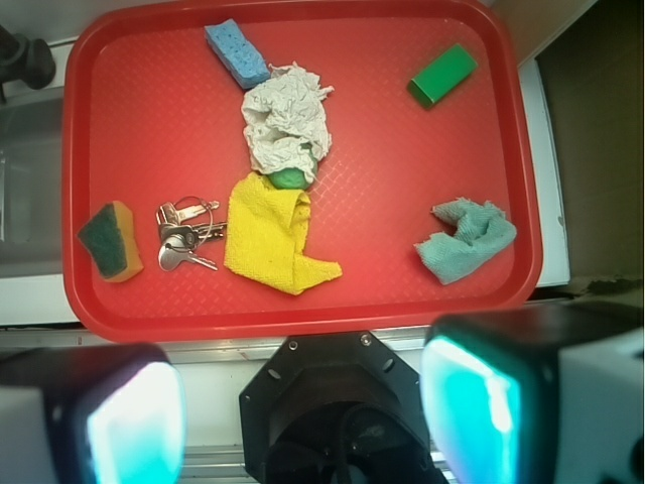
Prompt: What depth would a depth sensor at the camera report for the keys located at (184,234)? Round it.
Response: about 28cm

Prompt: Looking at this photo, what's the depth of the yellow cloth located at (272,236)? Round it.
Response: about 28cm

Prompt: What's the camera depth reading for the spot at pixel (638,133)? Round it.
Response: about 22cm

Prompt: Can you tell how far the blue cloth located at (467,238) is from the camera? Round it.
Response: about 26cm

